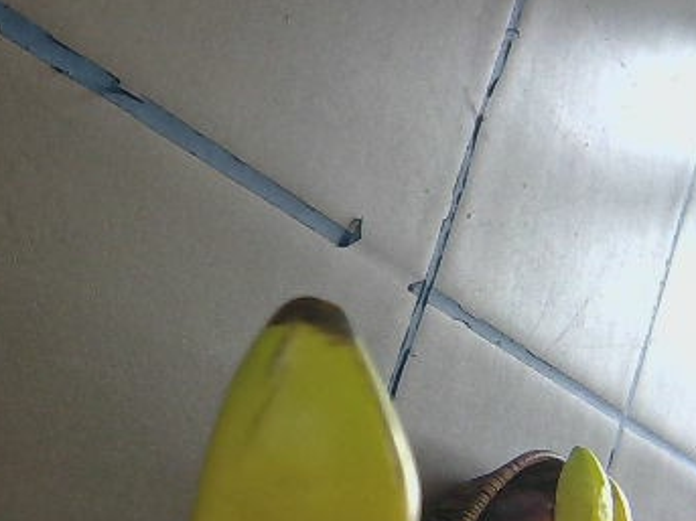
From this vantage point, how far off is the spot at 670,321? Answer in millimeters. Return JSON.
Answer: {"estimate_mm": 955}
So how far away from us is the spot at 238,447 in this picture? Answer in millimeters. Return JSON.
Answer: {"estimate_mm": 125}
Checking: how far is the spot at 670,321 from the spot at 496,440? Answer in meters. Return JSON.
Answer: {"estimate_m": 0.344}
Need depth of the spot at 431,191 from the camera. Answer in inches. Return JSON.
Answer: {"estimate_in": 22.0}
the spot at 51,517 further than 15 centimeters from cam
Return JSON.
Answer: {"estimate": true}
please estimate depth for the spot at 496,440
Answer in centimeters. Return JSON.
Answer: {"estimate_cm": 68.7}
